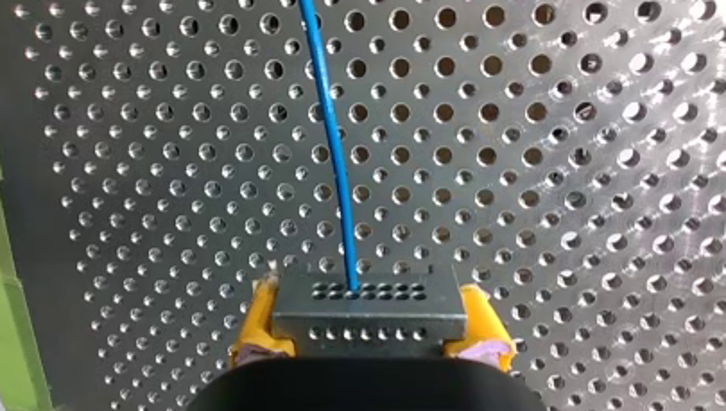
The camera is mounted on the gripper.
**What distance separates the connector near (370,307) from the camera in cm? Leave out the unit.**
11

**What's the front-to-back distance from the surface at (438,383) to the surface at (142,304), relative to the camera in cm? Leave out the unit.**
24

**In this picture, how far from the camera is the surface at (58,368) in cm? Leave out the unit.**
35

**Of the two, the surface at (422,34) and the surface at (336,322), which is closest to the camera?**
surface at (336,322)

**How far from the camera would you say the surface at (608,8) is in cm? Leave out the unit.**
22

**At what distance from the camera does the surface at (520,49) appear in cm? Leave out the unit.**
23

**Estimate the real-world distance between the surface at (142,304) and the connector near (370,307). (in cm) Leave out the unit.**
25

